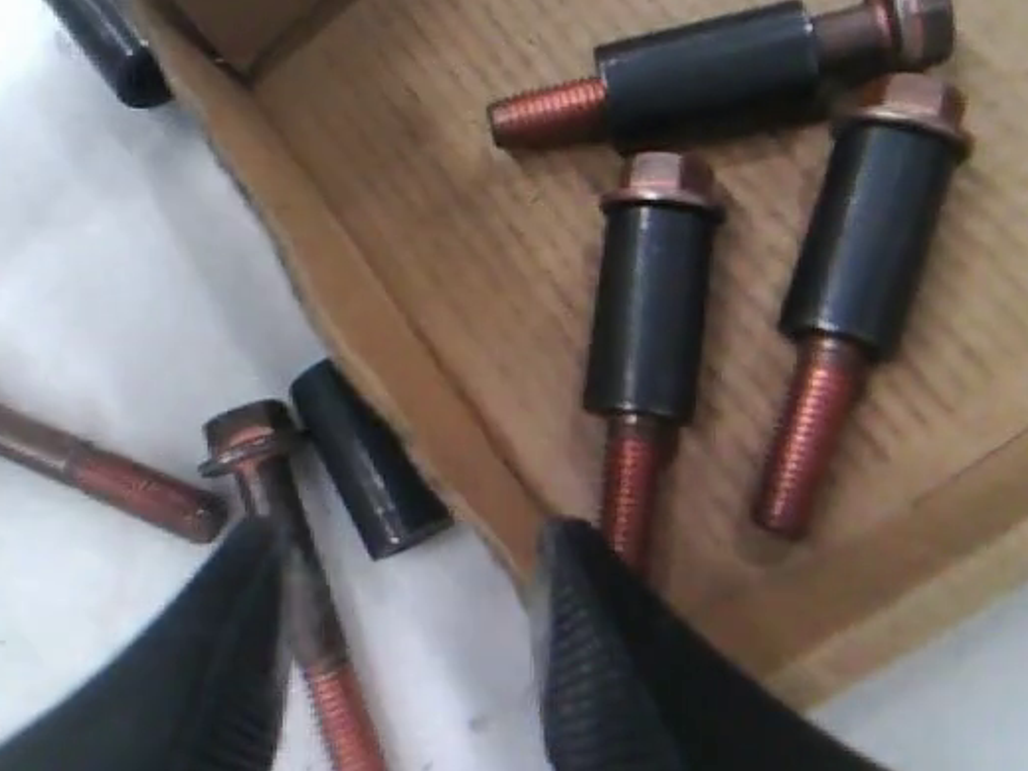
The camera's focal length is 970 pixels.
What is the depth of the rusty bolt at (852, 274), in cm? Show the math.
Actual span ≈ 7.9 cm
Edges: (762, 527), (924, 75)
Span in pixels = sqrt((924 - 762)^2 + (527 - 75)^2) = 480 px
Distance from the camera = focal length * actual span / span in pixels = 970 * 7.9 / 480 = 16.0 cm
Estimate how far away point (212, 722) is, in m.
0.078
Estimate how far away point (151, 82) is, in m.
0.203
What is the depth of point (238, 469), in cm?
18.0
